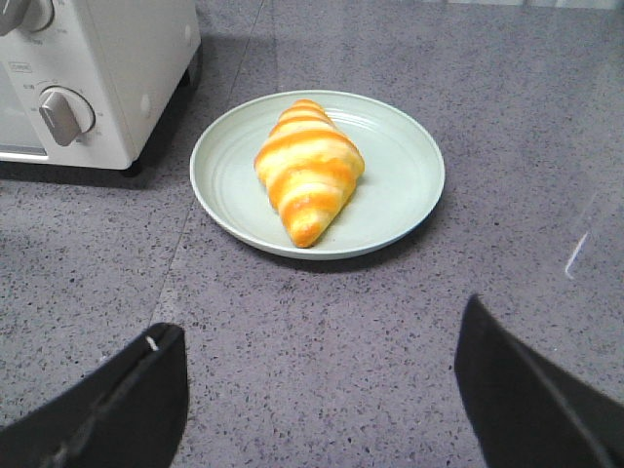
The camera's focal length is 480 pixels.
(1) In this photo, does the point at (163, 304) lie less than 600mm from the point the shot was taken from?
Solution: Yes
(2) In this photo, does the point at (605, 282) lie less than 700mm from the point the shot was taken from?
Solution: Yes
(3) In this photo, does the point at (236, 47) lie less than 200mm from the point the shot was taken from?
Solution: No
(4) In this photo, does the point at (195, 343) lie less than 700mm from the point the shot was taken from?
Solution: Yes
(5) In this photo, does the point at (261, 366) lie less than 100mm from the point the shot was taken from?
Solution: No
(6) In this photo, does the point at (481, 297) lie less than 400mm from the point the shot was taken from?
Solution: Yes
